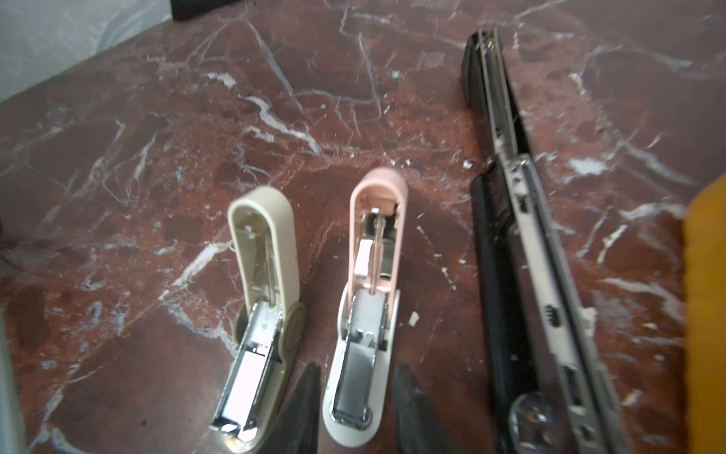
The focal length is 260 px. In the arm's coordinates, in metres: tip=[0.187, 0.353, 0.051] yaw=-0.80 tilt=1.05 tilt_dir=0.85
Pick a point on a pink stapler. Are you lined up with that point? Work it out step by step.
Pink stapler: pixel (373, 275)
Spot straight below the gripper: (358, 380)
Offset right in the image ≈ 0.009 m
Offset up in the image ≈ 0.040 m
Image right, in the arm's axes = (cos(yaw), sin(yaw)) = (cos(-0.80), sin(-0.80)) = (0.697, -0.717)
Image up, in the arm's axes = (-sin(yaw), cos(yaw)) = (0.717, 0.697)
Move = offset right × image right + offset up × image up = 0.009 × (0.697, -0.717) + 0.040 × (0.717, 0.697) = (0.035, 0.021) m
Goal = tip + move = (0.187, 0.353) + (0.035, 0.021) = (0.222, 0.374) m
Length of the move = √(0.035² + 0.021²) = 0.041 m
Lined up (within 0.02 m)? 0.041 ≥ 0.02, so no
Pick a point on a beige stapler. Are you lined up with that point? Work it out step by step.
Beige stapler: pixel (267, 275)
Spot straight below the gripper: (358, 380)
Offset right in the image ≈ -0.042 m
Offset up in the image ≈ 0.040 m
Image right, in the arm's axes = (cos(yaw), sin(yaw)) = (cos(-0.80), sin(-0.80)) = (0.697, -0.717)
Image up, in the arm's axes = (-sin(yaw), cos(yaw)) = (0.717, 0.697)
Move = offset right × image right + offset up × image up = -0.042 × (0.697, -0.717) + 0.040 × (0.717, 0.697) = (-0.001, 0.058) m
Goal = tip + move = (0.187, 0.353) + (-0.001, 0.058) = (0.186, 0.411) m
Length of the move = √((-0.001)² + 0.058²) = 0.058 m
Lined up (within 0.02 m)? 0.058 ≥ 0.02, so no
